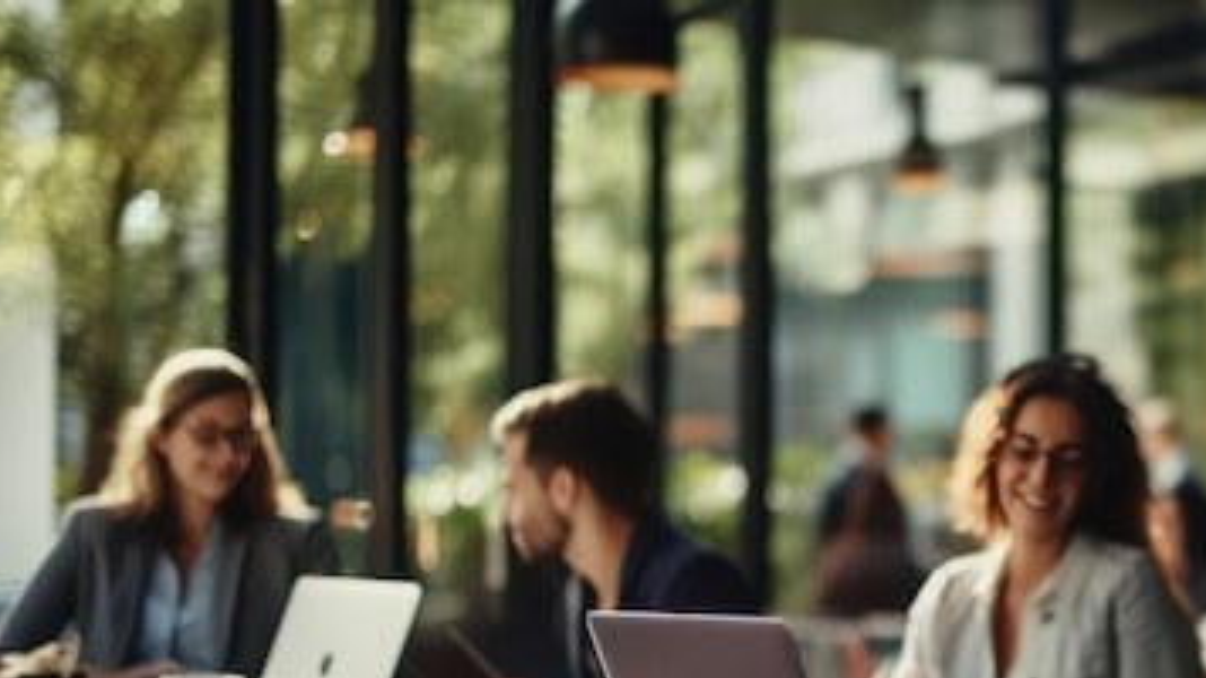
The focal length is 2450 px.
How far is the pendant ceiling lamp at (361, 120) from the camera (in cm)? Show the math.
Endpoints: (364, 67), (359, 159)
Physical size ≈ 25.2 cm
Size in the image = √((364 - 359)² + (159 - 67)²) = 92 px
Distance from the camera = focal length · physical size / size in the image = 2450 · 25.2 / 92 = 671.1 cm
